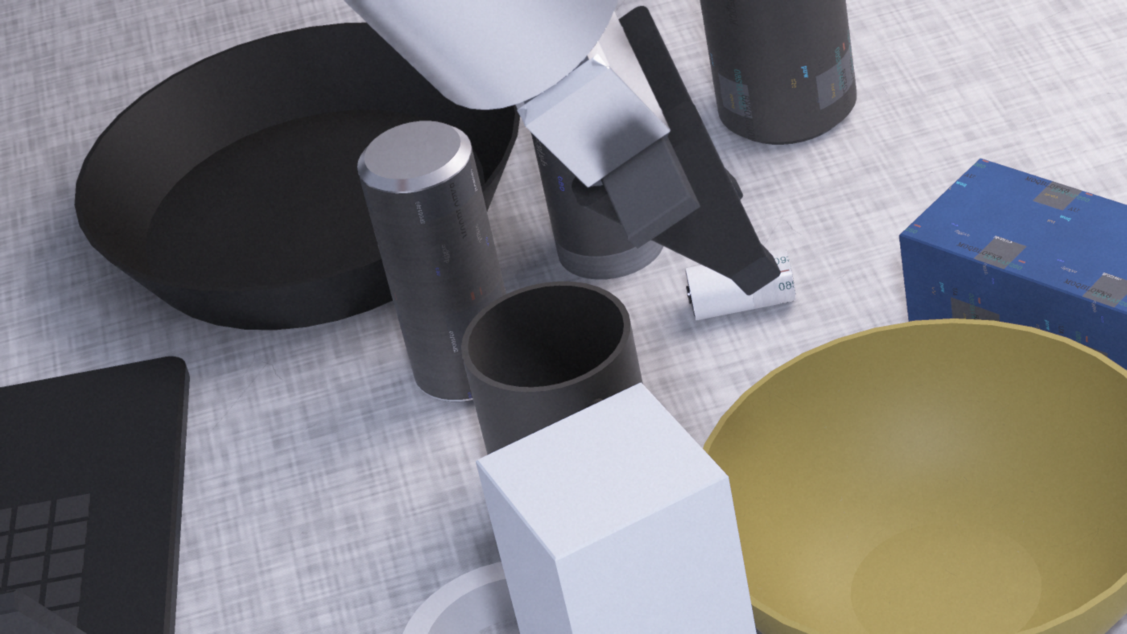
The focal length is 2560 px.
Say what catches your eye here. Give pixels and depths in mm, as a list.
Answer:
- can [431,245]: 1171 mm
- pan [266,176]: 1408 mm

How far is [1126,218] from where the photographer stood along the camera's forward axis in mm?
1141

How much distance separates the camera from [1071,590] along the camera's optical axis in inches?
41.81

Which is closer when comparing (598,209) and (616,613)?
(598,209)

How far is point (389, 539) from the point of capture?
1.168 meters

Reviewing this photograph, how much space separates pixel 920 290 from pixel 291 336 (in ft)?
1.073

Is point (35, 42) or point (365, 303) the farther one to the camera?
point (35, 42)

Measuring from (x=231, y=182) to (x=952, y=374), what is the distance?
46.7 cm

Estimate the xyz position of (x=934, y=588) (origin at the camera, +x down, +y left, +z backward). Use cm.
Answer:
(11.4, -15.6, -108.0)

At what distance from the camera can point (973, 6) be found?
1.426 m

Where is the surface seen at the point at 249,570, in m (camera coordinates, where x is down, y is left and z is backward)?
(0.115, 0.143, -1.168)

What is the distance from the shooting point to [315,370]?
1274 millimetres

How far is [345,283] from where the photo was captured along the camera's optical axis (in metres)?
1.268

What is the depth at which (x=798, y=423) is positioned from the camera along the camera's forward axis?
111.6cm

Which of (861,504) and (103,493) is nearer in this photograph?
(861,504)

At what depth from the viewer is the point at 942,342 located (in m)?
1.115

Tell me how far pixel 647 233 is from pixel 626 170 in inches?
0.80

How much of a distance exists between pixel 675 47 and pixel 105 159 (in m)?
0.324
